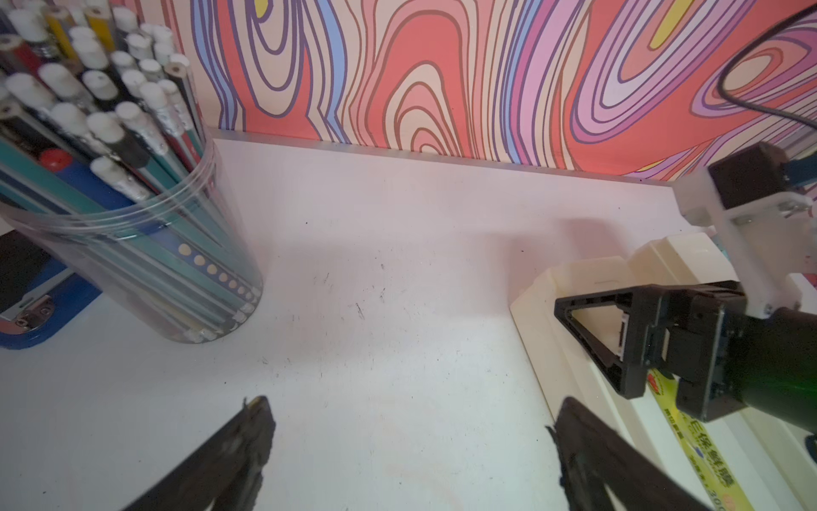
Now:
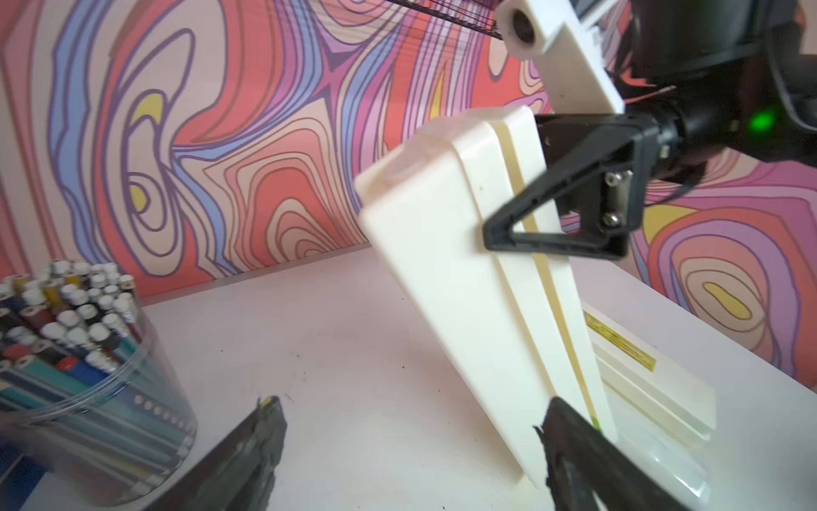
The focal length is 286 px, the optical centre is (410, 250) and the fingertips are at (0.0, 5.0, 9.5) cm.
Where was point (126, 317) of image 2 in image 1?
[162, 123]
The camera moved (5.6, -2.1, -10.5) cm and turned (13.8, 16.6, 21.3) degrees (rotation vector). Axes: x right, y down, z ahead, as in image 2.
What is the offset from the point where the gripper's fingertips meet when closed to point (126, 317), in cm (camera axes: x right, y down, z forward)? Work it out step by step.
In image 1: (162, 123)
Lens distortion: small
Without the rotation = (162, 123) rotated by (-13.8, -16.6, -21.3) degrees = (-51, 312)
Shift in x = -51 - 126 = -177 px
Pixels from centre = -51 - 410 = -461 px
Depth = (focal length · move right - pixels from centre · move ahead) / shift = (286 · 5.6 - (-461) · (-10.5)) / (-177) = (1601.6 - 4840.5) / (-177) = -3238.9 / (-177) = 18.3 cm
Right of the camera ≈ -18.3 cm
Down from the camera ≈ 4.0 cm
From the fingertips = (right, down, depth) - fingertips = (-18.3, 4.0, 18.3) - (0.0, 5.0, 9.5) = (-18.3, -1.0, 8.8) cm
If I closed now, would that point be between the fingertips? no
